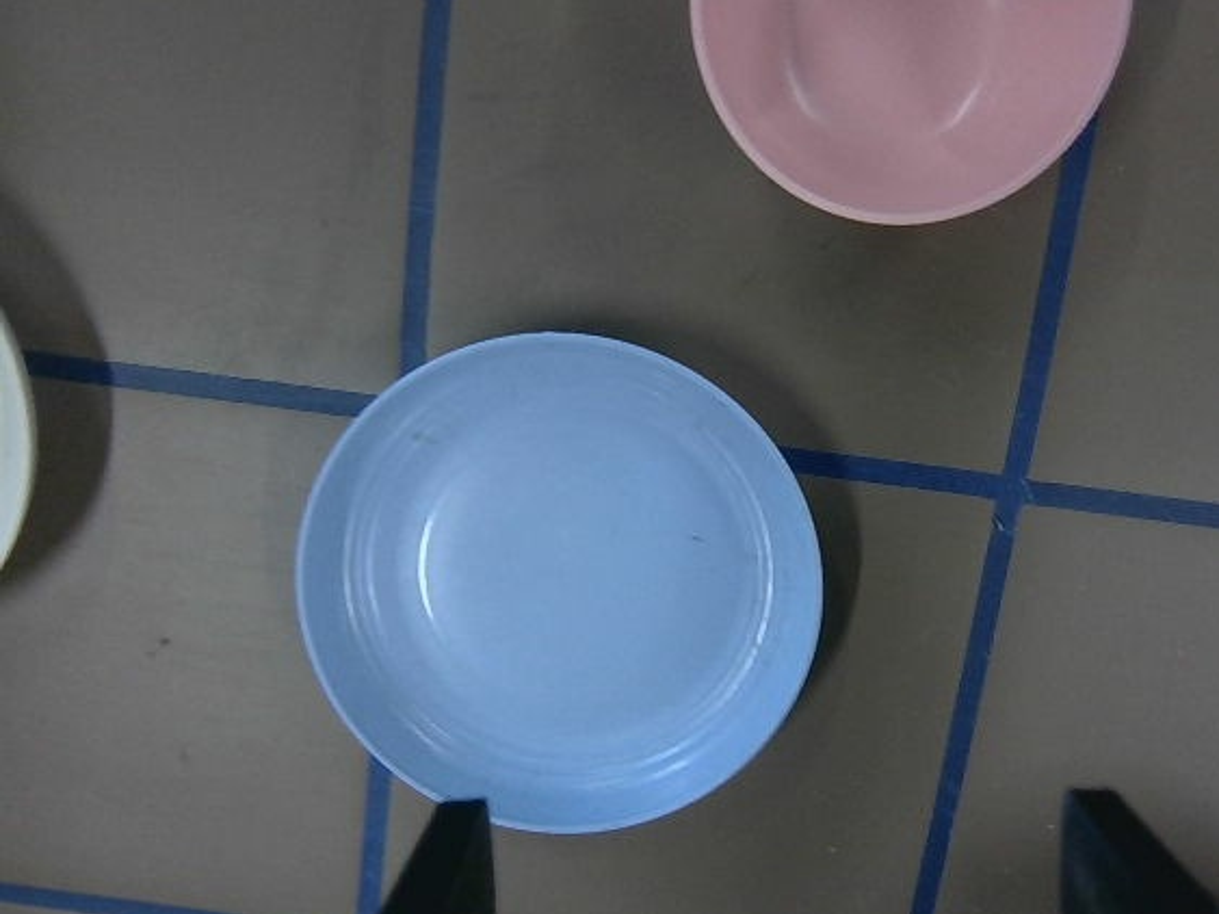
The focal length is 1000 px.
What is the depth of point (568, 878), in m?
0.436
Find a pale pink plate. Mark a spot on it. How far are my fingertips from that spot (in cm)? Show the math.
Where the fingertips would meet: at (773, 831), depth ≈ 16.0 cm
Pale pink plate: at (901, 81), depth ≈ 35.8 cm
Forward = object depth - fingertip depth = 35.8 - 16.0 = 19.8 cm
Right of the fingertips ≈ 5.9 cm
Down from the fingertips ≈ -19.4 cm
Distance = sqrt(forward^2 + right^2 + down^2) = sqrt(19.8^2 + 5.9^2 + (-19.4)^2) = 28.3 cm
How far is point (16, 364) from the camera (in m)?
0.363
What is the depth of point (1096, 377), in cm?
38.5
